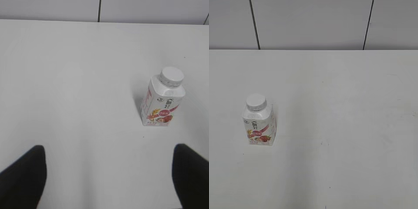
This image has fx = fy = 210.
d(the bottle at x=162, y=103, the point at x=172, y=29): 41.4 cm
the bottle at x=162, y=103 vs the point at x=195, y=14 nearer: the bottle at x=162, y=103
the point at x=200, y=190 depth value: 9.0 cm
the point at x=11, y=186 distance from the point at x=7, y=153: 31.7 cm
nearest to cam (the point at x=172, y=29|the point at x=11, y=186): the point at x=11, y=186
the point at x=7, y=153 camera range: 36.7 cm
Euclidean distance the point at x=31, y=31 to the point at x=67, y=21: 11.7 cm
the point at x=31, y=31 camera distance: 61.9 cm
